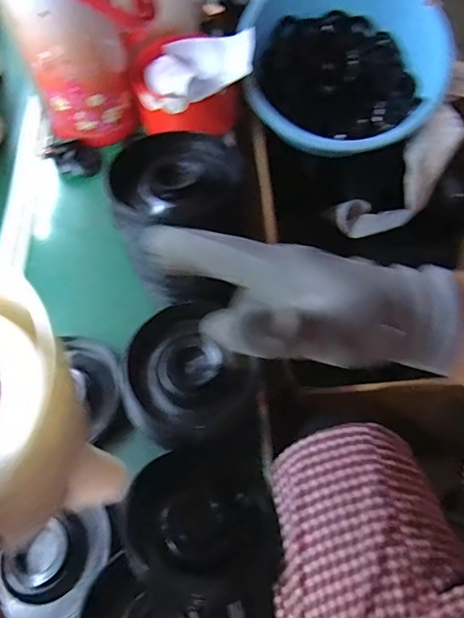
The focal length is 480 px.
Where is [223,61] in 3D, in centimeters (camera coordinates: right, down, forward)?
(-1.3, -41.0, 78.2)

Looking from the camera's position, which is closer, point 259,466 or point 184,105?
point 259,466

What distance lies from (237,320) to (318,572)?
13.41 inches

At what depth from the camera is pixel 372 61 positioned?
999mm

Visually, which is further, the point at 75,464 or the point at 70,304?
the point at 70,304

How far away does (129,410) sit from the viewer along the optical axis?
553 millimetres

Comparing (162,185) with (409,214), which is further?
(409,214)

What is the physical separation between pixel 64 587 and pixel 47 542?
4.9 centimetres

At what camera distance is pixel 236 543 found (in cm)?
50.4

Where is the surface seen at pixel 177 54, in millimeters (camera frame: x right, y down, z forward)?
(-98, -456, 849)

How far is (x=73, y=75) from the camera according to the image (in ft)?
2.439

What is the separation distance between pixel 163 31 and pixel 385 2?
42.3cm

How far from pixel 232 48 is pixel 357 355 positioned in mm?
706

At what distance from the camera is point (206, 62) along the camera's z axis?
0.808 metres

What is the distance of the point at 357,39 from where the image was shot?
0.989 m

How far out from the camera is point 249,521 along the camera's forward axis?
0.518 meters

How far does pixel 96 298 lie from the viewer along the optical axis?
71.6 centimetres

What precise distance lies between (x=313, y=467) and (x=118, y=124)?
667 mm

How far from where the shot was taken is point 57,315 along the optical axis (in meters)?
0.716

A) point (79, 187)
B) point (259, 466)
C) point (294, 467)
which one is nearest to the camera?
point (294, 467)

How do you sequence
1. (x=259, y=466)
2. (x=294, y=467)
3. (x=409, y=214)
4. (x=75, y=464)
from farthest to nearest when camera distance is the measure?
(x=409, y=214) → (x=259, y=466) → (x=294, y=467) → (x=75, y=464)

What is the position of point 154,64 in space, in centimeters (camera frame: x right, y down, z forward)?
(-13.8, -43.7, 84.6)

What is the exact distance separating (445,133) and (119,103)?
589 millimetres
